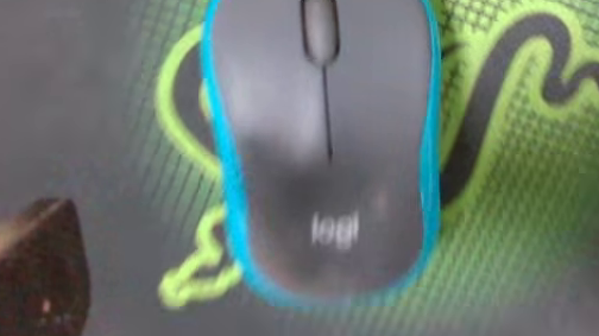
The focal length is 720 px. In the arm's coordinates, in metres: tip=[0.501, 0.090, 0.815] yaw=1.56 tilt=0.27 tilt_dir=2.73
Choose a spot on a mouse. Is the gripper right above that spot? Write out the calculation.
Mouse: at (323, 124)
Where the gripper would land: (352, 168)
Error right in the image ≈ -0.006 m
Error up in the image ≈ 0.011 m
Image right, in the arm's axes = (cos(yaw), sin(yaw)) = (cos(1.56), sin(1.56)) = (0.011, 1.000)
Image up, in the arm's axes = (-sin(yaw), cos(yaw)) = (-1.000, 0.011)
Move = error right × image right + error up × image up = -0.006 × (0.011, 1.000) + 0.011 × (-1.000, 0.011) = (-0.011, -0.006) m
New position = tip + move = (0.501, 0.090) + (-0.011, -0.006) = (0.490, 0.084) m
Length of the move = √((-0.011)² + (-0.006)²) = 0.013 m
Lined up (within 0.02 m)? 0.013 < 0.02, so yes
